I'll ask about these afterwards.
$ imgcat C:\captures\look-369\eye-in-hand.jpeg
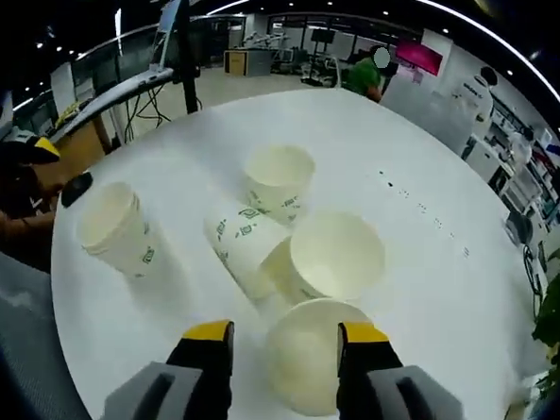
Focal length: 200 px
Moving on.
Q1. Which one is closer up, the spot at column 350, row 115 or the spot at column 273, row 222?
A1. spot at column 273, row 222

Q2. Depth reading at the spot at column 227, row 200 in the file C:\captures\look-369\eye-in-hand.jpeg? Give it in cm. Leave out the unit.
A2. 26.7

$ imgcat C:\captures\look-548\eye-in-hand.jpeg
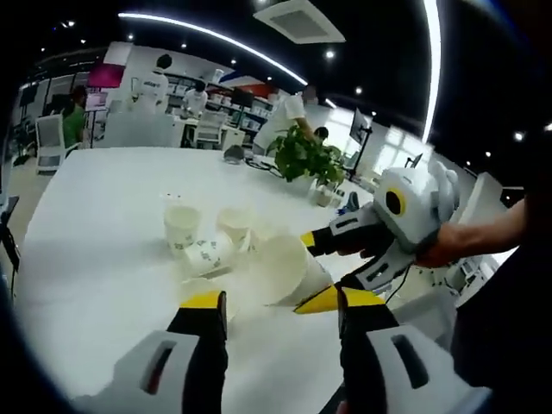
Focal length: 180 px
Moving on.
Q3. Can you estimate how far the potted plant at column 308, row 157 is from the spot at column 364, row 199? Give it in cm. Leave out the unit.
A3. 87.2

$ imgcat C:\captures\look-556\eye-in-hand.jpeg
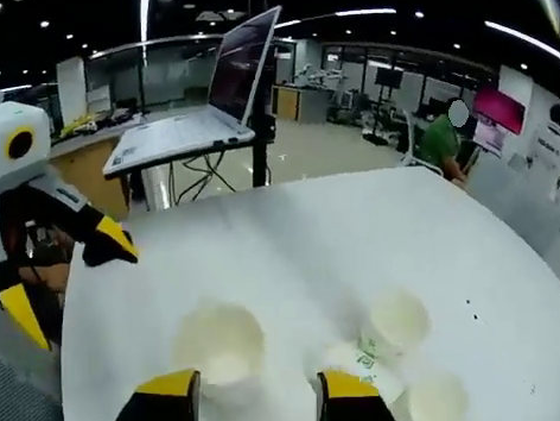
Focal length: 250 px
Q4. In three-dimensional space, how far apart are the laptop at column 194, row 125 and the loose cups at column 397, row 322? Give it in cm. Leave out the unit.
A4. 52.0

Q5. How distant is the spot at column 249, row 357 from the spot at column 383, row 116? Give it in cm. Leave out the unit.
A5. 518.8

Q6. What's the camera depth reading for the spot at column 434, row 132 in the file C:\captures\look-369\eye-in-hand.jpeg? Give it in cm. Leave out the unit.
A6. 61.8

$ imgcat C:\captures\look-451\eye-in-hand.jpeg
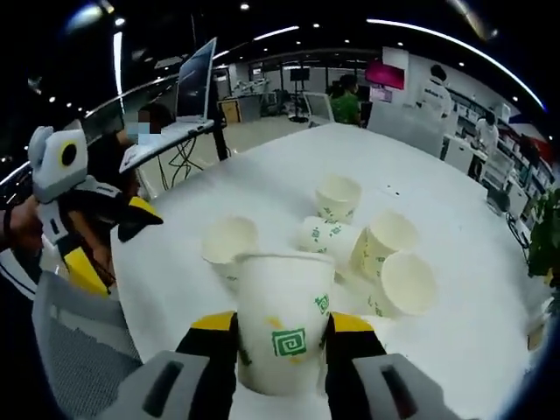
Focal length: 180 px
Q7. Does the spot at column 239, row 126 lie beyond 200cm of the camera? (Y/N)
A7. Y

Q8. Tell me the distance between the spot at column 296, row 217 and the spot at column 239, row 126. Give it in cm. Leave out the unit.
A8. 419.0

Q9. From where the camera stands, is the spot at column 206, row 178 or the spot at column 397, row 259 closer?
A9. spot at column 397, row 259

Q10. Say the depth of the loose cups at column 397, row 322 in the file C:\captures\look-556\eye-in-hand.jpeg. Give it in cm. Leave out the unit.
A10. 20.6

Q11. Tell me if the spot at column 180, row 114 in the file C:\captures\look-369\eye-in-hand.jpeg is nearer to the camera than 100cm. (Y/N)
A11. N

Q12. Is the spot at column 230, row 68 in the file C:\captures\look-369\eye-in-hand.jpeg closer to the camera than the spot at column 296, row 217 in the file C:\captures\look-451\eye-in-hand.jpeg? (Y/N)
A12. N

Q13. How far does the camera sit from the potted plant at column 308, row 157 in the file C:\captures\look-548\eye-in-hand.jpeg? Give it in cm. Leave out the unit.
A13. 78.1

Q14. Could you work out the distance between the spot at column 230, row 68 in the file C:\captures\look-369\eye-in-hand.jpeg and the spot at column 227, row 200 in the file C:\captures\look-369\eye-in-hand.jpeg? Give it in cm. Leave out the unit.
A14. 495.6

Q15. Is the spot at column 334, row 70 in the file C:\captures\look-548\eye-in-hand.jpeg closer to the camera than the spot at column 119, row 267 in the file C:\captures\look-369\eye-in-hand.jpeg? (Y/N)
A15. N

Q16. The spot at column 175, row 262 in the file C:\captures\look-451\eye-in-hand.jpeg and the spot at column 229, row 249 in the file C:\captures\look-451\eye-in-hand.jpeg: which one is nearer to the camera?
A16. spot at column 229, row 249 in the file C:\captures\look-451\eye-in-hand.jpeg

